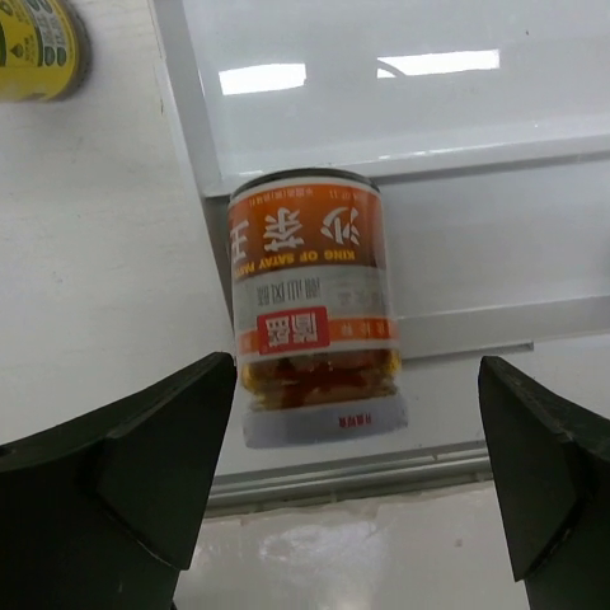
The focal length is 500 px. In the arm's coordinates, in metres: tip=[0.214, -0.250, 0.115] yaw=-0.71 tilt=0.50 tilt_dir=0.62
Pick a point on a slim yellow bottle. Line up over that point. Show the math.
Slim yellow bottle: at (32, 45)
Where the gripper would land: (351, 351)
Offset right in the image ≈ -0.098 m
Offset up in the image ≈ 0.091 m
Image right, in the arm's axes = (cos(yaw), sin(yaw)) = (cos(-0.71), sin(-0.71)) = (0.758, -0.652)
Image up, in the arm's axes = (-sin(yaw), cos(yaw)) = (0.652, 0.758)
Move = offset right · image right + offset up · image up = -0.098 · (0.758, -0.652) + 0.091 · (0.652, 0.758) = (-0.015, 0.133) m
Target = tip + move = (0.214, -0.250) + (-0.015, 0.133) = (0.199, -0.117) m
Length of the move = √((-0.015)² + 0.133²) = 0.134 m
Lined up before moving (within 0.02 m)? 0.134 ≥ 0.02, so no
